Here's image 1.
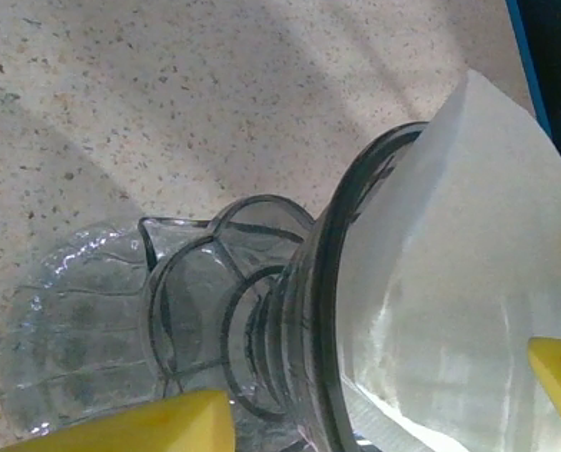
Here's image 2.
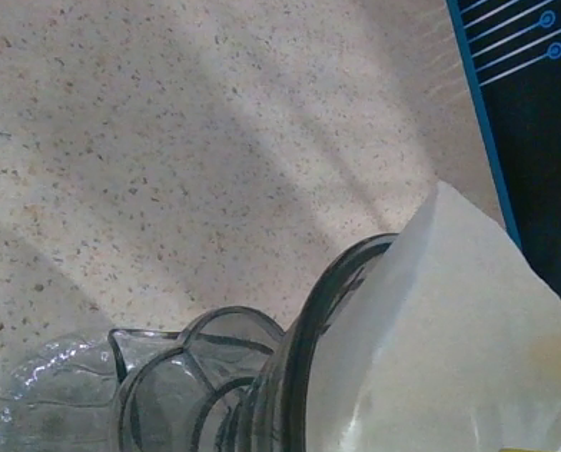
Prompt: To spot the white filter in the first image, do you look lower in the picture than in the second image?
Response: no

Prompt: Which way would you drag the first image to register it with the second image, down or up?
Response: down

